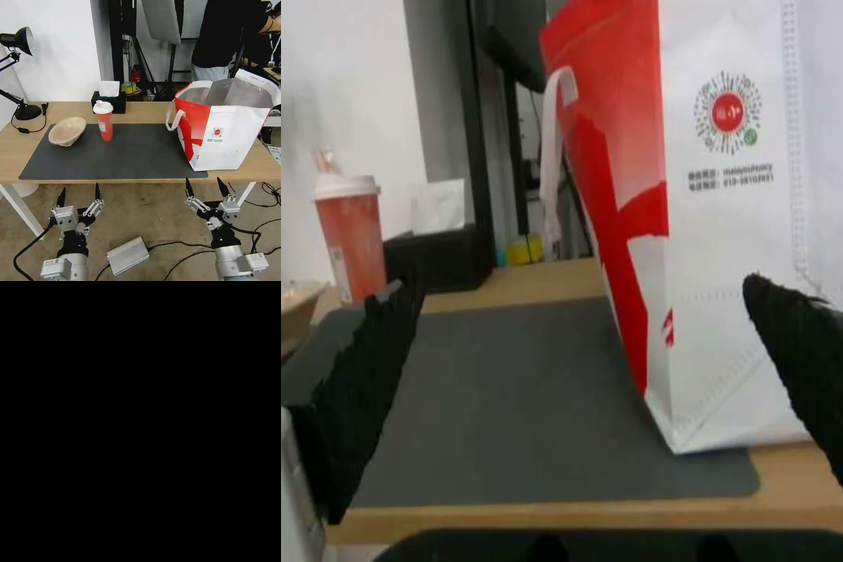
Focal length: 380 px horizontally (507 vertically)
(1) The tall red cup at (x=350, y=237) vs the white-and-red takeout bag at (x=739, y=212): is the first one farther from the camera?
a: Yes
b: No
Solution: a
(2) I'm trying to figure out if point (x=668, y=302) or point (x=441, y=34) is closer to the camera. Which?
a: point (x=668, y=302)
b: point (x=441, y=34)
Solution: a
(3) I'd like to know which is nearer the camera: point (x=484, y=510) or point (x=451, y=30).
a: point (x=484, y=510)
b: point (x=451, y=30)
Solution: a
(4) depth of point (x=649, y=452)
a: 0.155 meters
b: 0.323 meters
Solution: b
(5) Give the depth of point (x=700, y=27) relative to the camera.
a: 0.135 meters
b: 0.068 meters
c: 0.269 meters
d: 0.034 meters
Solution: c
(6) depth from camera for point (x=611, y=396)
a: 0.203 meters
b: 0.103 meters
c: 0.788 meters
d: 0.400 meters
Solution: d
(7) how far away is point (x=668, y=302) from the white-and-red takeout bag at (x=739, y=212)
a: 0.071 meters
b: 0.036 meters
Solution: a
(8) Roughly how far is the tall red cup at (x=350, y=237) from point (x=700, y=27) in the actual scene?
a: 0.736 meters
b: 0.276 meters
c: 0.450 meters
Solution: c
